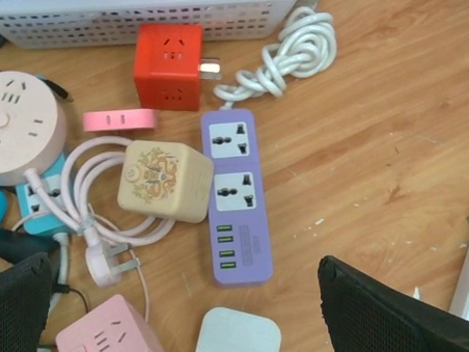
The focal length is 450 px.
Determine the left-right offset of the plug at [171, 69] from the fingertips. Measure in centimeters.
1.5 centimeters left
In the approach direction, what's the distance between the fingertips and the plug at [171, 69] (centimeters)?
26.1 centimeters
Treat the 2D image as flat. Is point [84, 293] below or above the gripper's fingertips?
below
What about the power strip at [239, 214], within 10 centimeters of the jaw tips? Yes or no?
no
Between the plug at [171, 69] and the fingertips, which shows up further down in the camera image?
the fingertips
